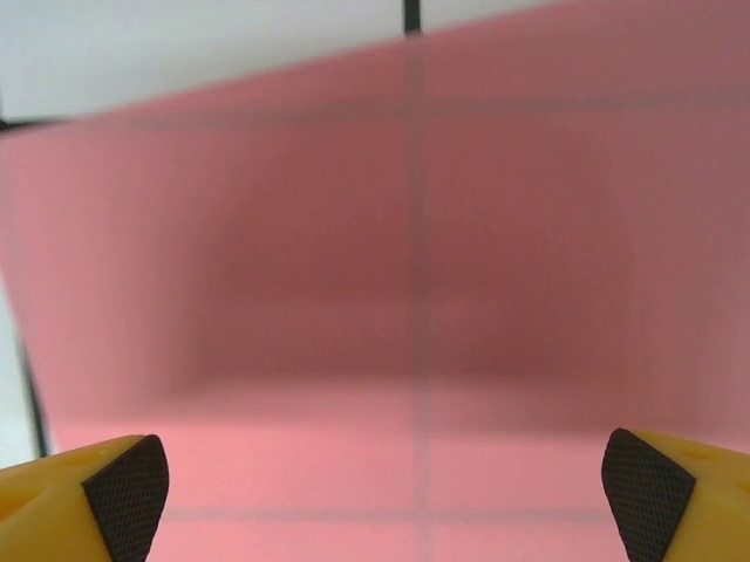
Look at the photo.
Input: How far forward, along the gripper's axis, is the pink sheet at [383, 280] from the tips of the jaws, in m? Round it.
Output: 0.03 m.
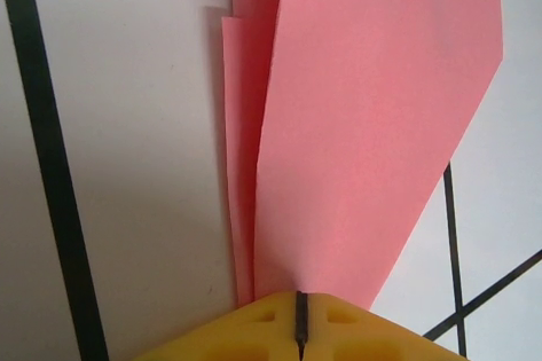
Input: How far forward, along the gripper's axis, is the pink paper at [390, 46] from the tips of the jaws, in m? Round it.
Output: 0.04 m.
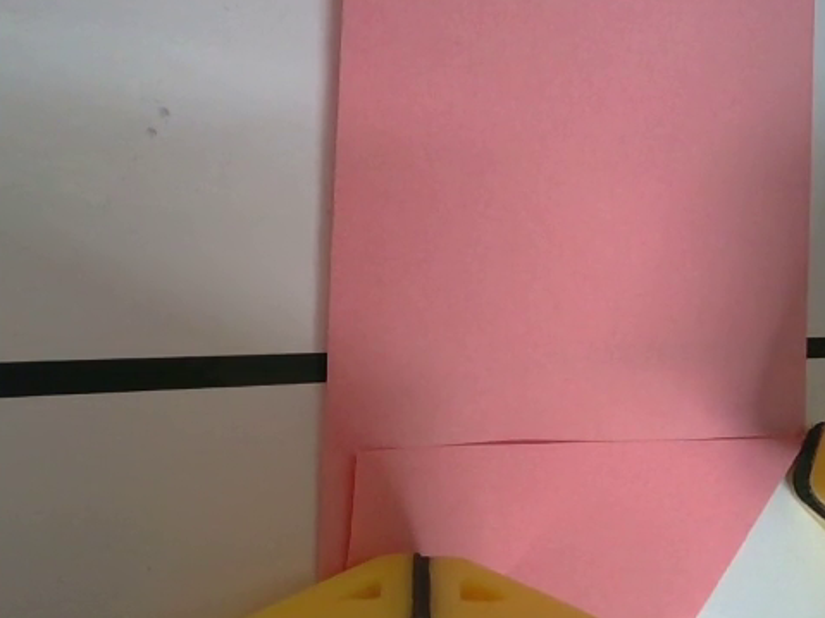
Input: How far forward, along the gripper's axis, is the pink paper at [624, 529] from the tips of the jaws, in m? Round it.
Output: 0.02 m.
